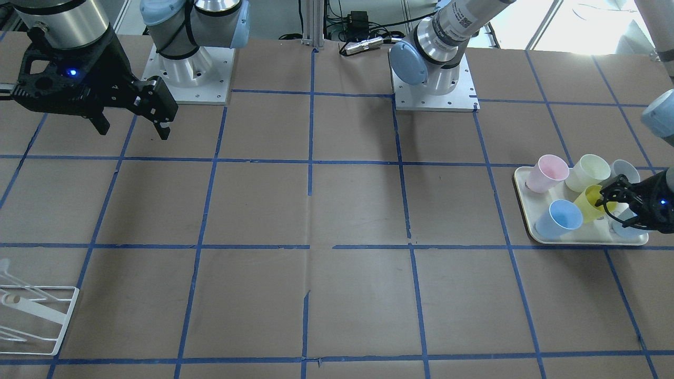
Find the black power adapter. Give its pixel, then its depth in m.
(359, 18), 2.284 m
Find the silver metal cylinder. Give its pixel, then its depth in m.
(354, 48), 1.168 m
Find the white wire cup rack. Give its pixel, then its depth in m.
(13, 301), 0.599 m
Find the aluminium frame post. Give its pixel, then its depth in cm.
(313, 36), 116.0 cm
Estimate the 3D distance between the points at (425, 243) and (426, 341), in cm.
21.8
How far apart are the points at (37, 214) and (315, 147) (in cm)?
68.3
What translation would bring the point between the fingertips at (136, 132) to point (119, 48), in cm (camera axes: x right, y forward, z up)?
4.5, -11.8, 8.1
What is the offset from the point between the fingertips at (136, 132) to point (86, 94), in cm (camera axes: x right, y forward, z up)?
3.9, -16.6, 1.3
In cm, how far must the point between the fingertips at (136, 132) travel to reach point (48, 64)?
17.4
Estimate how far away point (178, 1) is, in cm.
88.6
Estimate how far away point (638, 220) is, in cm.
79.0
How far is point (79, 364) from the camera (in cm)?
71.3
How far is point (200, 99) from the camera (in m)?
1.049
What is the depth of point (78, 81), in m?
0.382
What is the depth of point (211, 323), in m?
0.759
